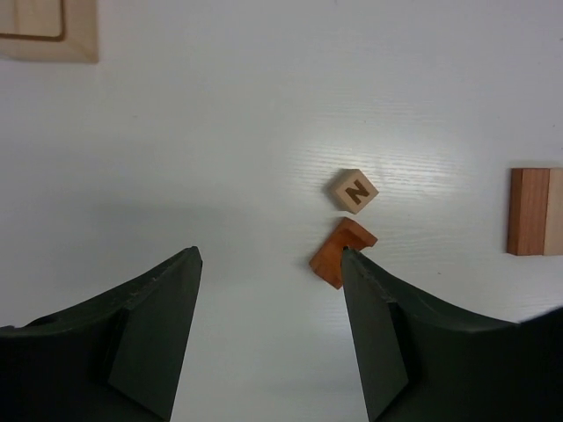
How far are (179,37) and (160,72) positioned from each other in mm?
36

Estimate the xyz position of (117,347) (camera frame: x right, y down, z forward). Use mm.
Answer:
(-37, 30, 75)

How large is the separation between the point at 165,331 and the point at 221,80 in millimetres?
262

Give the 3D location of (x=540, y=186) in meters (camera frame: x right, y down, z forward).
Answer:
(0.257, -0.025, 0.343)

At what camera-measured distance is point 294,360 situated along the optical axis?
352 millimetres

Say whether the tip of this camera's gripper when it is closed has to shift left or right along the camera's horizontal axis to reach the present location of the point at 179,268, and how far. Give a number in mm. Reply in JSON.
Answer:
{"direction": "left", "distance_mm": 30}

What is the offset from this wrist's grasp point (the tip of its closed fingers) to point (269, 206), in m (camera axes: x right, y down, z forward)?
(-0.008, -0.024, 0.183)

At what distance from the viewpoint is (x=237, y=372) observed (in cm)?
34.8

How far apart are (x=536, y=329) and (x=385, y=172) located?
312mm

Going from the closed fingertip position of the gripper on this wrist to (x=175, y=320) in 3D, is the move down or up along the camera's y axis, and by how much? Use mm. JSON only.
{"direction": "down", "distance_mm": 18}

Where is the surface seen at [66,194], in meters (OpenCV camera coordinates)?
(-0.200, -0.015, 0.312)

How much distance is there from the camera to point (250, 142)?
32.3cm

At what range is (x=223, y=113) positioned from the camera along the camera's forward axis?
318 millimetres

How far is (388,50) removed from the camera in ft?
1.068

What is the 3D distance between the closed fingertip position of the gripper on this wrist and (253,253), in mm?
189

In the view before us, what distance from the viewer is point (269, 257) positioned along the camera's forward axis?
0.337 meters

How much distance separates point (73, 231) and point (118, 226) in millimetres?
41

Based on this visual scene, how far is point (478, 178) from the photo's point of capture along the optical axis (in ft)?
1.145

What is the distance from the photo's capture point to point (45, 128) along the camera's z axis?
30.5 centimetres

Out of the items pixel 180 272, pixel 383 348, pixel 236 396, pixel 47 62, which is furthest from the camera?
pixel 236 396

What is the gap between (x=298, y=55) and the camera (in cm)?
31.8

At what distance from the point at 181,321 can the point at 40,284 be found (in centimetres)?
27.8

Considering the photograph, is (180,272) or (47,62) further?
(47,62)

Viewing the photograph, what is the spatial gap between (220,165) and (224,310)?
0.142 m

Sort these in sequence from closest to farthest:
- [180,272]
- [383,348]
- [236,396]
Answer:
[383,348]
[180,272]
[236,396]

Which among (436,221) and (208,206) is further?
(436,221)
